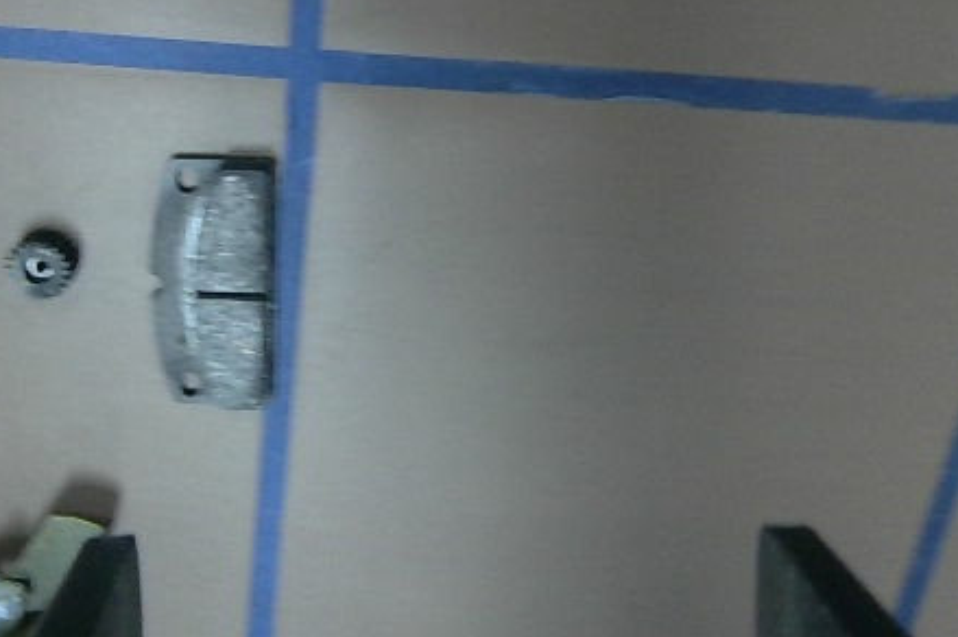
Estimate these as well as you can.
Input: Does the gear seen at (46, 260) lie left or right of the jaws?
Output: Left.
Input: Measure how far the gear seen at (46, 260) sits above or below the gripper's centerline in the wrist view.
Output: Up 0.6 in.
Input: What advance is still needed to bring the fingertips level with the gear seen at (46, 260)?
Output: 6.6 in.
